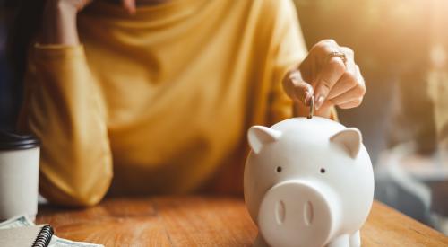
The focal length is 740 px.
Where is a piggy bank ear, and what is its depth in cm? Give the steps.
Position in the image: (348, 140)
Opposite edges: (336, 133), (359, 148)
Apparent size = sqrt((359 - 336)^2 + (148 - 133)^2) = 27 px
True size ≈ 3.0 cm
Depth = focal length * true size / apparent size = 740 * 3.0 / 27 = 82.2 cm
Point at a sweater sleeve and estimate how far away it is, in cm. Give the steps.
Position in the image: (67, 125)
Opposite edges: (51, 46), (81, 204)
Apparent size = sqrt((81 - 51)^2 + (204 - 46)^2) = 161 px
True size ≈ 23.9 cm
Depth = focal length * true size / apparent size = 740 * 23.9 / 161 = 109.9 cm
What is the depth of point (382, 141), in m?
1.41
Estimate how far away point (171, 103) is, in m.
1.21
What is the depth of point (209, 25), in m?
1.26
